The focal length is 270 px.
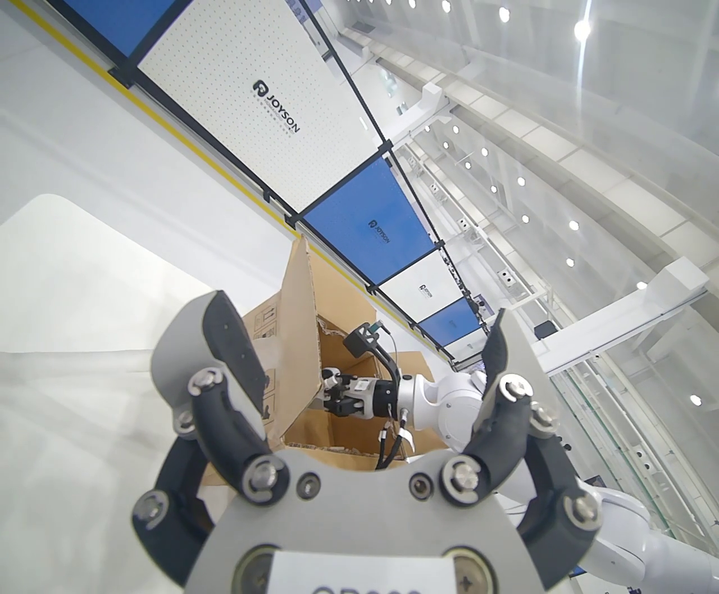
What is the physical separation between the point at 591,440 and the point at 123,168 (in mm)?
8314

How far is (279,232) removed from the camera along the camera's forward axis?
7.480ft

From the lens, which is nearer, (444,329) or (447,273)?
(447,273)

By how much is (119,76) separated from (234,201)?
1.004 m

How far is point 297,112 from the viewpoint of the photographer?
192.7cm

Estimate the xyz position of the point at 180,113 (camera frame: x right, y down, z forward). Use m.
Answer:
(-1.277, -1.275, 1.769)

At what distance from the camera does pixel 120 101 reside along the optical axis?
1478mm

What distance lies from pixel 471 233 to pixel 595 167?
103.52 inches

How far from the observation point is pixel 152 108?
1.715 m

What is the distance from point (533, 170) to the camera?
5452 mm

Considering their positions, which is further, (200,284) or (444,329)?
(444,329)

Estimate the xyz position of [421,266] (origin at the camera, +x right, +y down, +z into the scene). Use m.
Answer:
(0.736, -0.393, 3.431)

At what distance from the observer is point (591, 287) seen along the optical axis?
5558 millimetres

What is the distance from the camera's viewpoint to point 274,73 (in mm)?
1732

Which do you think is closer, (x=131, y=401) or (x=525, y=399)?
(x=525, y=399)

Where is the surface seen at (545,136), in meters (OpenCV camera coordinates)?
(3.380, -3.008, 4.809)

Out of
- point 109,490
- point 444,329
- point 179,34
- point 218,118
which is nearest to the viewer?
point 109,490

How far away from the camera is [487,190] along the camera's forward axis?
6760mm

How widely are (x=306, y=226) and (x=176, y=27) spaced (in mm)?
1601

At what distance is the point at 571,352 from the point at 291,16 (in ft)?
21.199

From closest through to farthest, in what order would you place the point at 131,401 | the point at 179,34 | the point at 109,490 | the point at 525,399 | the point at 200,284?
the point at 525,399 → the point at 109,490 → the point at 131,401 → the point at 200,284 → the point at 179,34

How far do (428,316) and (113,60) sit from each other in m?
4.201

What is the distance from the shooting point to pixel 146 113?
1.642 metres
